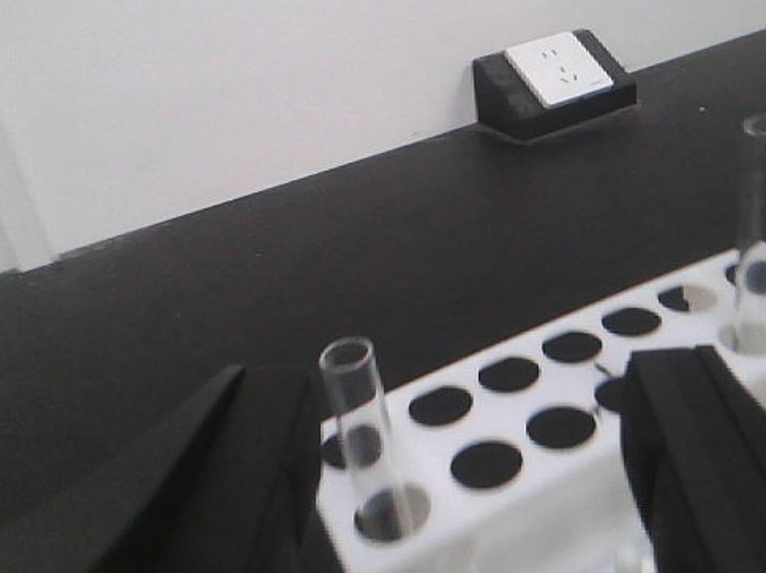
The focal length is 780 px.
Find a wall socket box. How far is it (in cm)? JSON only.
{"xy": [540, 87], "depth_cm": 77.5}
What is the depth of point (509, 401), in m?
0.272
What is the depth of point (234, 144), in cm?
70.4
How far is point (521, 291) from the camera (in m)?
0.519
